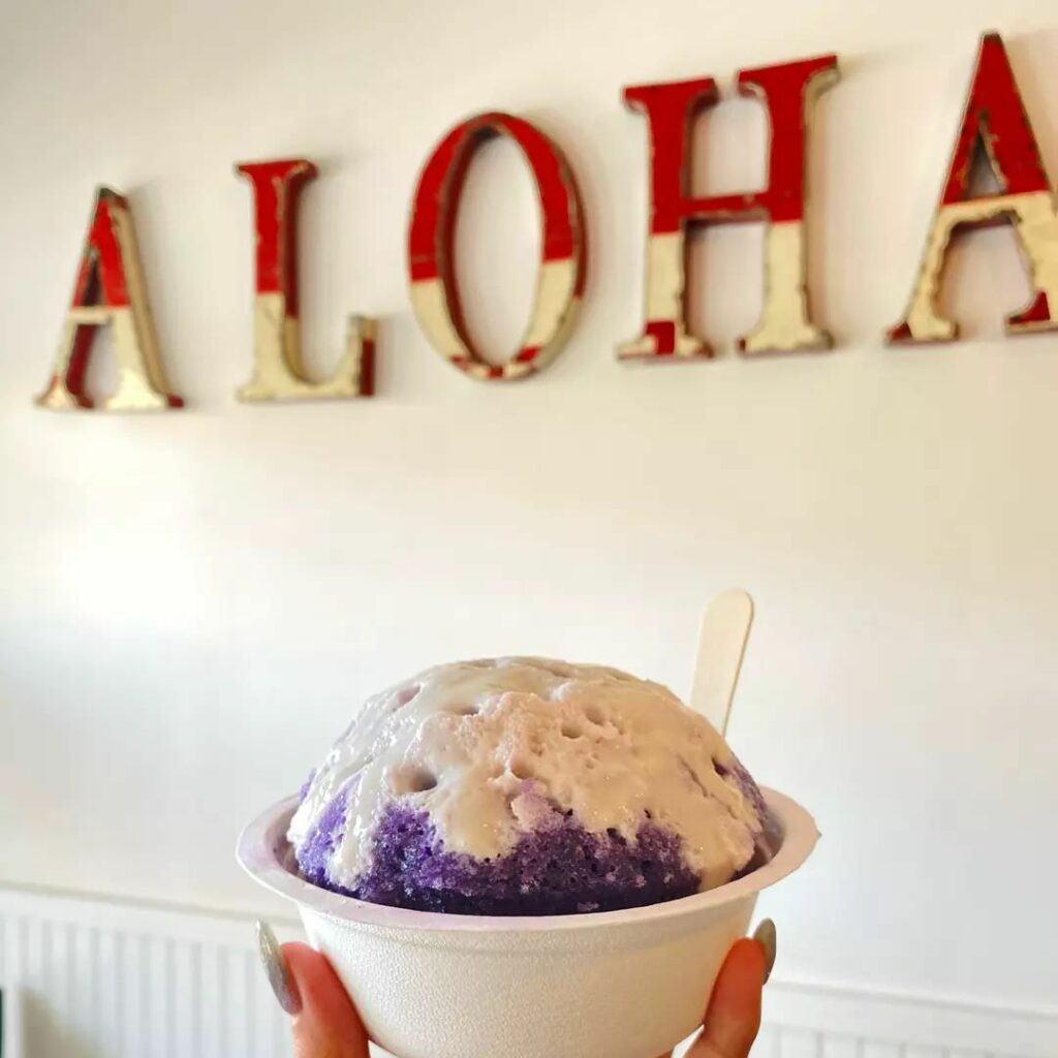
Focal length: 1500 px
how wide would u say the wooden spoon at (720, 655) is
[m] 0.013 meters
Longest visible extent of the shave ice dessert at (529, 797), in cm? 11.1 centimeters
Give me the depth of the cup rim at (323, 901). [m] 0.342 meters
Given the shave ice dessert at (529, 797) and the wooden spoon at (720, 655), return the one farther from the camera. the wooden spoon
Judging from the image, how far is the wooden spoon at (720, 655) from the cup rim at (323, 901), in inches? 6.5 inches
